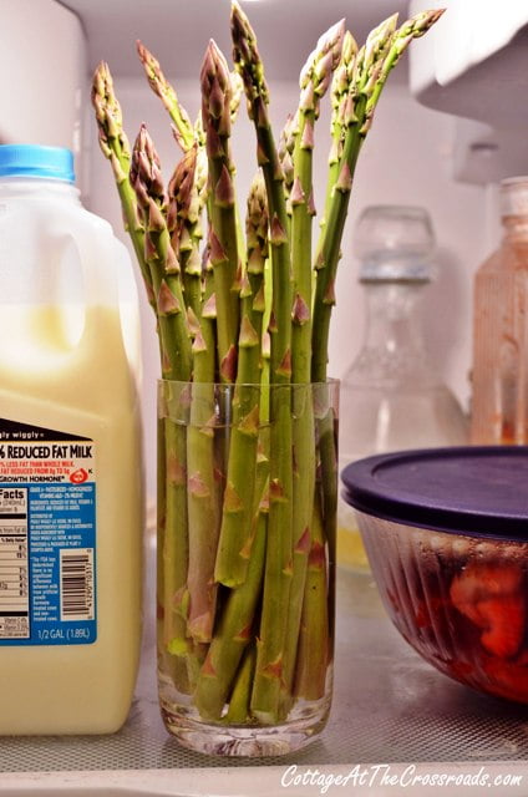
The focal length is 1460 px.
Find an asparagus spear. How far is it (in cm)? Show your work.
Location: (303, 340)
Edge pixels: (288, 704), (333, 26)
Apparent size = √((333 - 288)² + (704 - 26)²) = 679 px
True size ≈ 26.8 cm
Depth = focal length · true size / apparent size = 1460 · 26.8 / 679 = 57.6 cm
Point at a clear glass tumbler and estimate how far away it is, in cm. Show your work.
Location: (244, 563)
Edge pixels: (244, 754), (248, 387)
Apparent size = √((248 - 244)² + (754 - 387)²) = 367 px
True size ≈ 14.3 cm
Depth = focal length · true size / apparent size = 1460 · 14.3 / 367 = 56.9 cm
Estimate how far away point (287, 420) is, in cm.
56.9
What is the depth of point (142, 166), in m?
0.585
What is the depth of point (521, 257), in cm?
85.2
